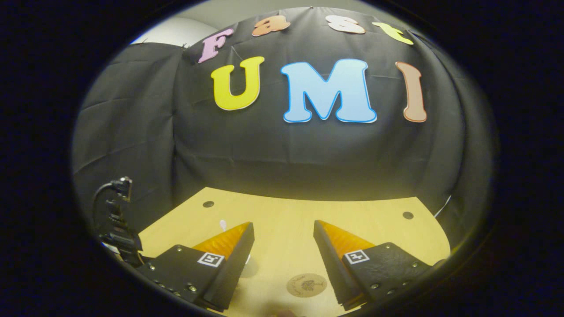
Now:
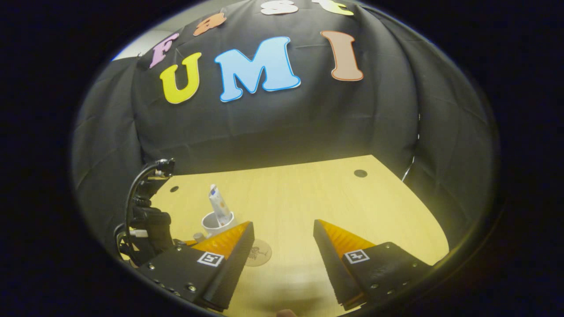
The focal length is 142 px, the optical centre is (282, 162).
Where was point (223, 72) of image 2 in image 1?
[291, 87]
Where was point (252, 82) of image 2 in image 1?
[324, 107]
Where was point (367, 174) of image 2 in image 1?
[413, 216]
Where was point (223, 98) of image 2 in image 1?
[287, 118]
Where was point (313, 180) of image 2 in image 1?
[367, 221]
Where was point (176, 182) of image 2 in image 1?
[211, 197]
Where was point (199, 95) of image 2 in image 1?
[257, 107]
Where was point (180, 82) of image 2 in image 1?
[235, 86]
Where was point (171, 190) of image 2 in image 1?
[204, 204]
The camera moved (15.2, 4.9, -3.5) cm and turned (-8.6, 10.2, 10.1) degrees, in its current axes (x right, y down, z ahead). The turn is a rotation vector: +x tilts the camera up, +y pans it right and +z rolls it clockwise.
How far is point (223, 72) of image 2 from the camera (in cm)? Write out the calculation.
Same point in image 1: (291, 87)
Lens distortion: too large to triangulate
Estimated depth ≈ 48.1 cm
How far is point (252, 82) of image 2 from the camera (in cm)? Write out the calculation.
Same point in image 1: (324, 107)
Lens distortion: too large to triangulate
Estimated depth ≈ 49.3 cm
